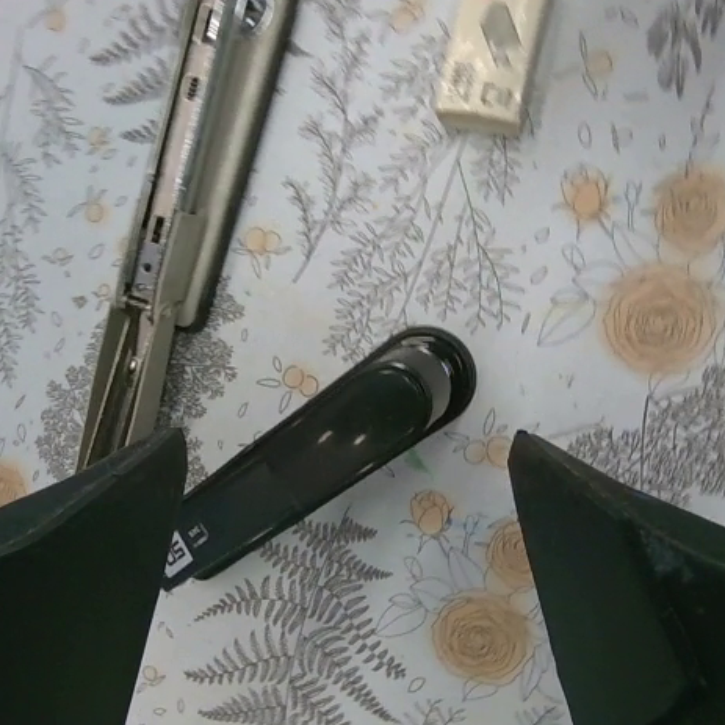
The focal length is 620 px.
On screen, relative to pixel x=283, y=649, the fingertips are higher.
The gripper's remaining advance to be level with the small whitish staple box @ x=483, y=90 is 14 cm.
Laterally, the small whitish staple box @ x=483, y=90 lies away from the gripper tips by 5 cm to the right.
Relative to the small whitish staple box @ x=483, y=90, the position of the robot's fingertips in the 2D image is lower.
